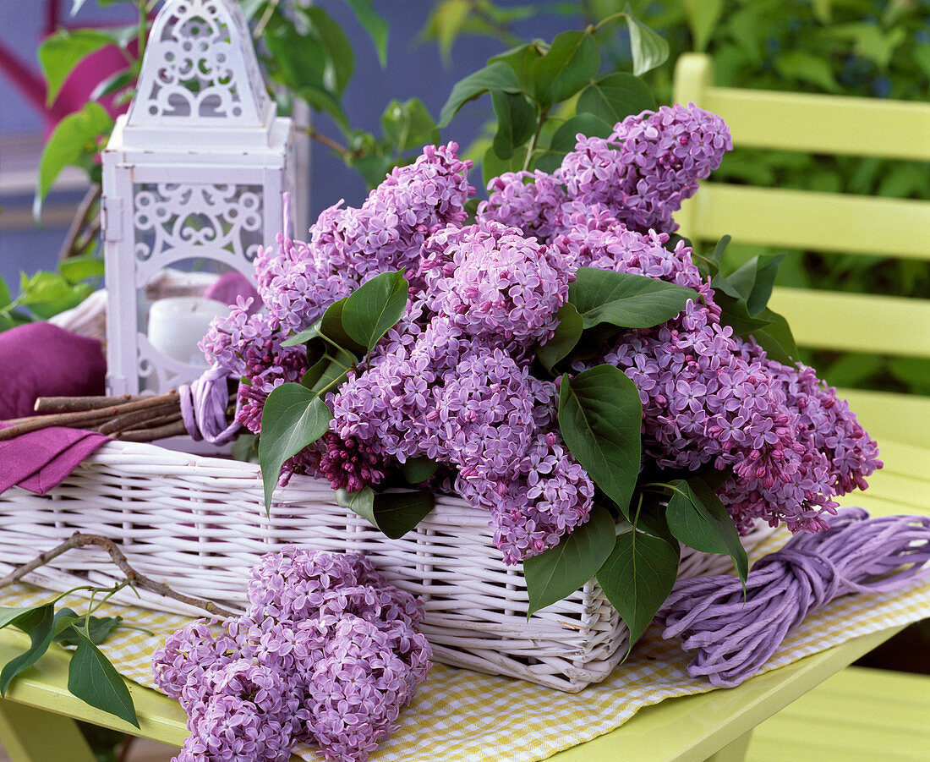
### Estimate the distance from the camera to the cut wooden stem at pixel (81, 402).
1.30 m

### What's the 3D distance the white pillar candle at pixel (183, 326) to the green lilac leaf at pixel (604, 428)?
0.51 m

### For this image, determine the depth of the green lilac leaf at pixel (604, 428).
1.04 m

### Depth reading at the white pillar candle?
1.38 m

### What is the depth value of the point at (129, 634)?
1.21 m

